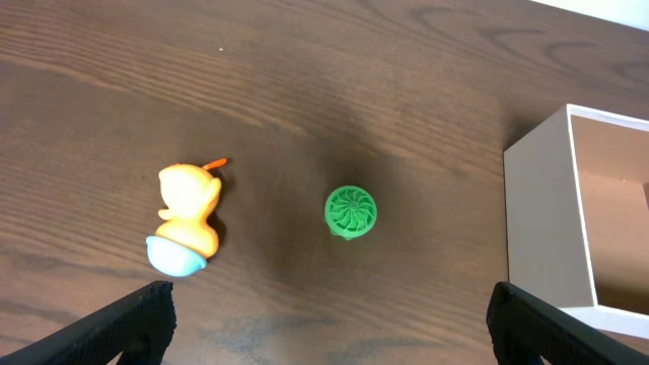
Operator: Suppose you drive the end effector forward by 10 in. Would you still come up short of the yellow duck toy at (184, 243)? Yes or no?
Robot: No
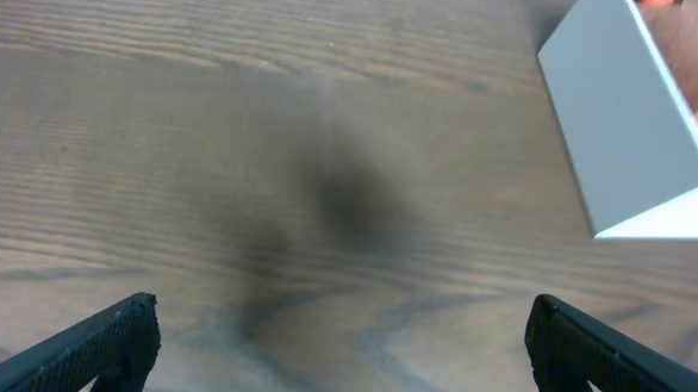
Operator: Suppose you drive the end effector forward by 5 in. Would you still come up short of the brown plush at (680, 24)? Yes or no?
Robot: Yes
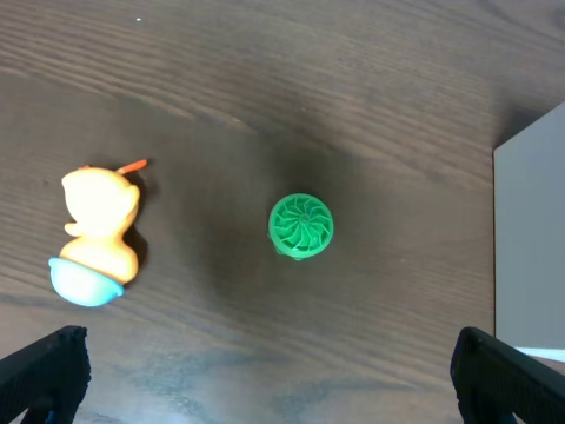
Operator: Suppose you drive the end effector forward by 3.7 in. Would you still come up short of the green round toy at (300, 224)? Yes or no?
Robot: Yes
